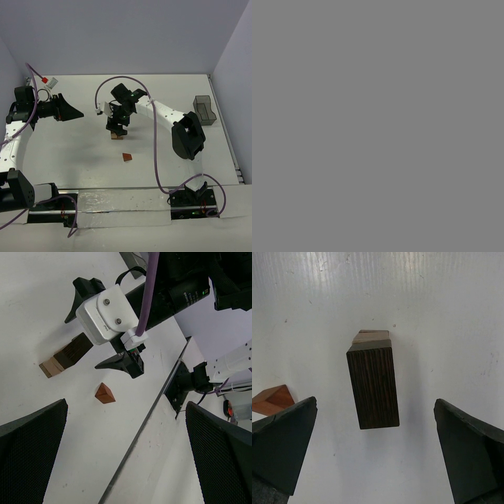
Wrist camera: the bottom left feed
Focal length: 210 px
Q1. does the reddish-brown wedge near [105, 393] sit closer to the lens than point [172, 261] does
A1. no

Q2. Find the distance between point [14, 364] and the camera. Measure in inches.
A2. 14 inches

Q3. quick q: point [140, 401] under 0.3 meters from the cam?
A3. no

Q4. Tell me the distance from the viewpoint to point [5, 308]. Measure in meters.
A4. 0.36 meters

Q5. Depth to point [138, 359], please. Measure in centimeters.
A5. 27 centimeters

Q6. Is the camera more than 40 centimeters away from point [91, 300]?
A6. no

